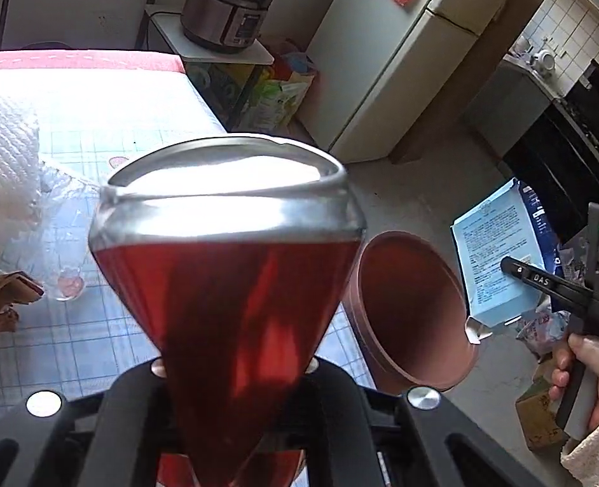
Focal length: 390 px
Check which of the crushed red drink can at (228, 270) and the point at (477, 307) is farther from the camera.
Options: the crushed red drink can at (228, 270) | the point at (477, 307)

the point at (477, 307)

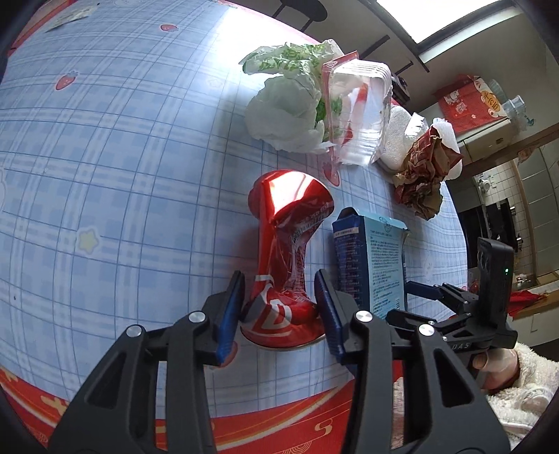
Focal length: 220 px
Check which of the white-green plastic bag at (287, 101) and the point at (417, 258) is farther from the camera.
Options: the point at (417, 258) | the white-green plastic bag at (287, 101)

the point at (417, 258)

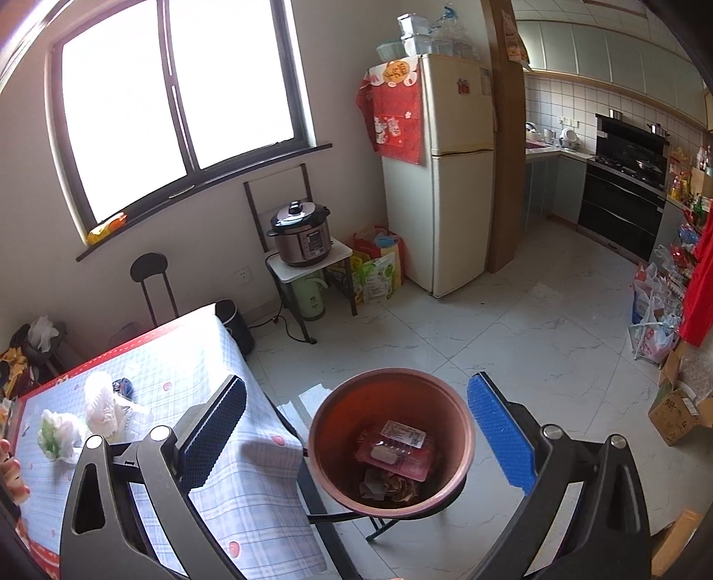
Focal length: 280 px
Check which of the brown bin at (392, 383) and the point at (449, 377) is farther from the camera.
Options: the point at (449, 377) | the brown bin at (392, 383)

the point at (449, 377)

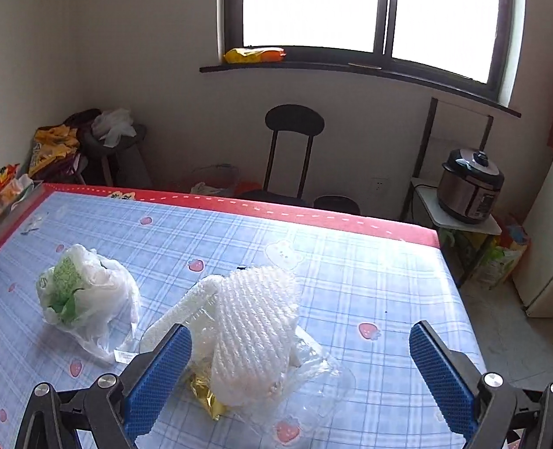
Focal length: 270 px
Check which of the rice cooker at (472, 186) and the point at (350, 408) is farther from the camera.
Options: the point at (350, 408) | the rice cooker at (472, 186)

the rice cooker at (472, 186)

